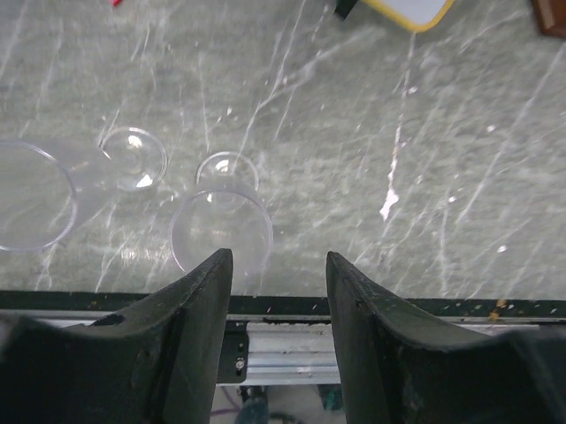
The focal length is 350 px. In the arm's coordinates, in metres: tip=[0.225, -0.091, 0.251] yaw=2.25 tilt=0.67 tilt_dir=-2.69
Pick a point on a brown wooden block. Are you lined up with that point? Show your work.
Brown wooden block: pixel (545, 17)
Where the gripper would land if it went straight down: (248, 184)
Error right in the image ≈ 0.327 m
Error up in the image ≈ 0.178 m
Image right, in the arm's axes = (cos(yaw), sin(yaw)) = (cos(2.25), sin(2.25)) = (-0.628, 0.778)
Image up, in the arm's axes = (-sin(yaw), cos(yaw)) = (-0.778, -0.628)
Move = error right * image right + error up * image up = 0.327 * (-0.628, 0.778) + 0.178 * (-0.778, -0.628) = (-0.344, 0.143) m
New position = tip + move = (0.225, -0.091) + (-0.344, 0.143) = (-0.119, 0.052) m
Distance to move = sqrt((-0.344)^2 + 0.143^2) = 0.373 m
Lined up (within 0.02 m)? 0.373 >= 0.02, so no
